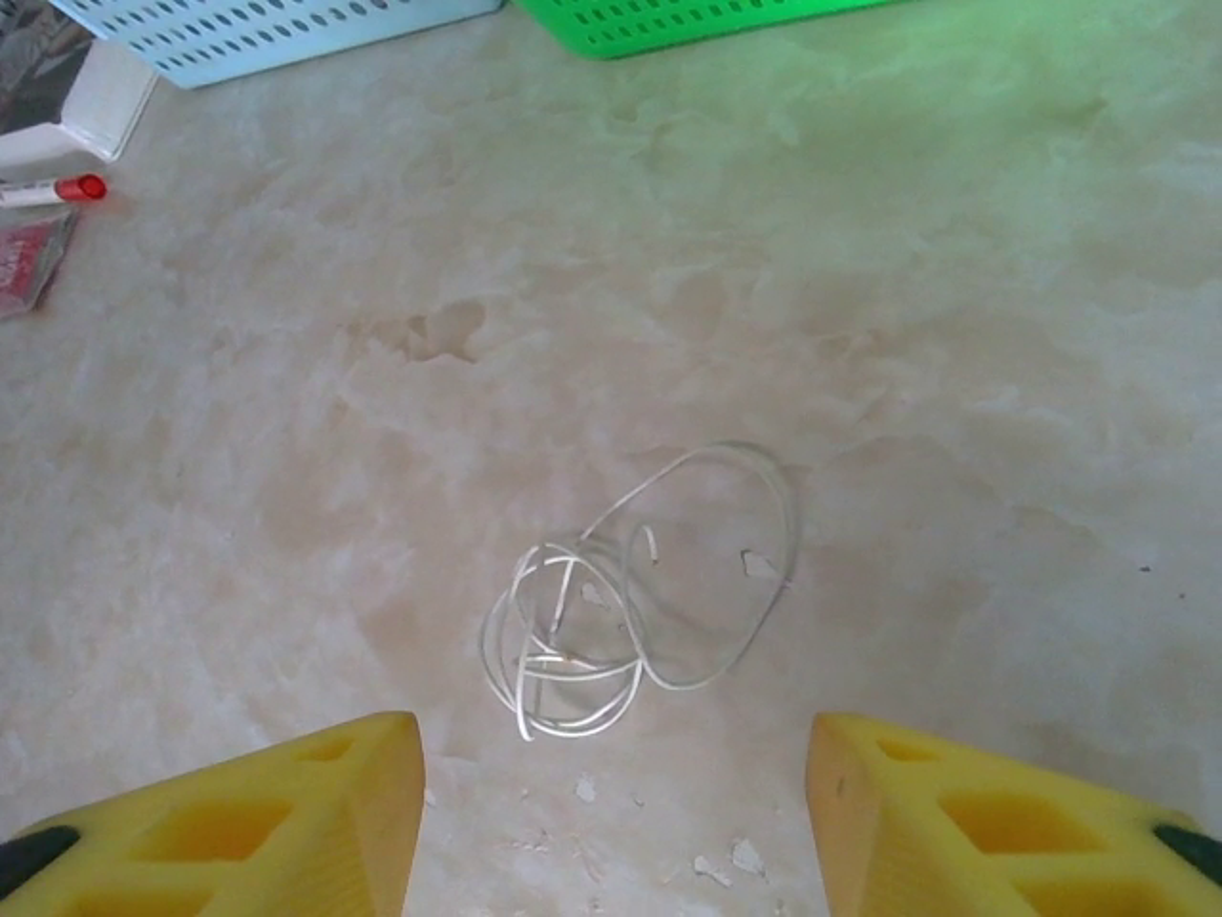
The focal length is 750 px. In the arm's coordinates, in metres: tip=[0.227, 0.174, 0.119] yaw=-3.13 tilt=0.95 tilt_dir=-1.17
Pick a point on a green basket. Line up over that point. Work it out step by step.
Green basket: pixel (592, 27)
Going straight down, the gripper lands at: (824, 767)
Gap right in the image ≈ -0.046 m
Gap up in the image ≈ 0.253 m
Image right, in the arm's axes = (cos(yaw), sin(yaw)) = (cos(-3.13), sin(-3.13)) = (-1.000, -0.012)
Image up, in the arm's axes = (-sin(yaw), cos(yaw)) = (0.012, -1.000)
Move = gap right × image right + gap up × image up = -0.046 × (-1.000, -0.012) + 0.253 × (0.012, -1.000) = (0.049, -0.252) m
Target = tip + move = (0.227, 0.174) + (0.049, -0.252) = (0.276, -0.078) m
Distance to move = √(0.049² + (-0.252)²) = 0.257 m
Already lined up (within 0.02 m)? 0.257 ≥ 0.02, so no
